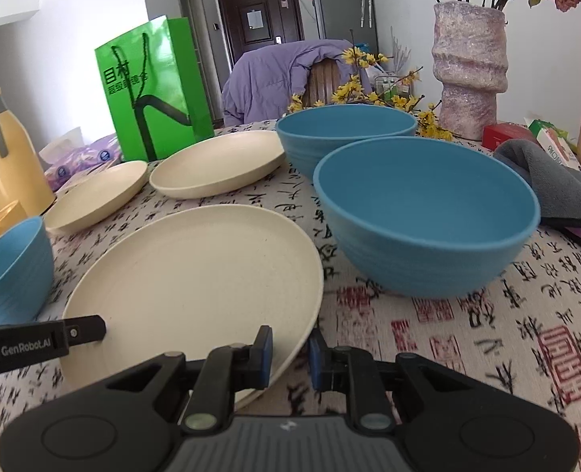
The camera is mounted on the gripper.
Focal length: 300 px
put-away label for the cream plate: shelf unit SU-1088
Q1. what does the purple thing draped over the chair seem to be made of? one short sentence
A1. it looks like it's made of fabric.

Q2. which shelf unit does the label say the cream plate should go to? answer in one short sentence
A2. the cream plate should go to shelf unit SU-1088.

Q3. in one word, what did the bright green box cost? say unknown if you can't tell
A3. unknown

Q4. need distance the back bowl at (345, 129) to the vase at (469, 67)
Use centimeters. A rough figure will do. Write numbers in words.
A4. twenty-four centimetres

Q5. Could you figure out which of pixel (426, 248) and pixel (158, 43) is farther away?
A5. pixel (158, 43)

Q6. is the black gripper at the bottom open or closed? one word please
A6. open

